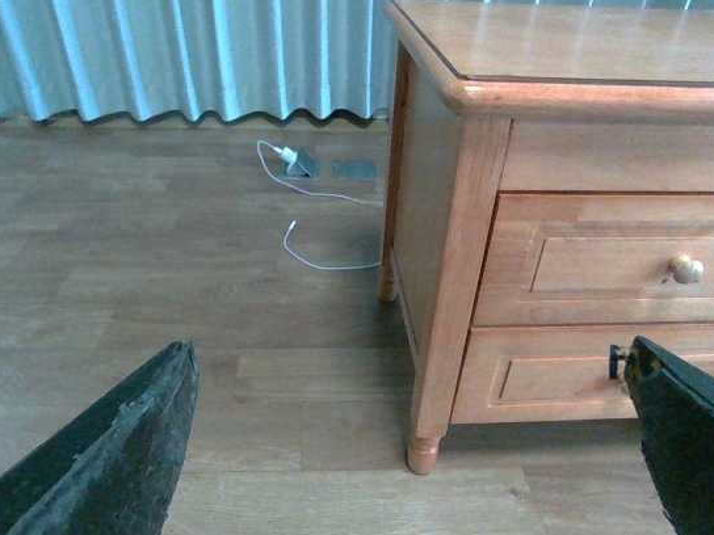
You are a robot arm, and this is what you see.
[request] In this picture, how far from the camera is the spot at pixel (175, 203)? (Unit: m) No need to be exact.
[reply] 1.26 meters
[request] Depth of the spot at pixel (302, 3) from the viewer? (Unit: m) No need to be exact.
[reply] 1.49 meters
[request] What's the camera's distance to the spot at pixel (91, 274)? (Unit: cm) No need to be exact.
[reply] 102 centimeters
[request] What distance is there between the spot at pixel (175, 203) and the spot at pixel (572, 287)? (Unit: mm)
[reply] 1016 millimeters
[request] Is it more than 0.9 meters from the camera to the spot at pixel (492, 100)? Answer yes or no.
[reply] No
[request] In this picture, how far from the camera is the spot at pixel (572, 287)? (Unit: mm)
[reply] 496 millimeters
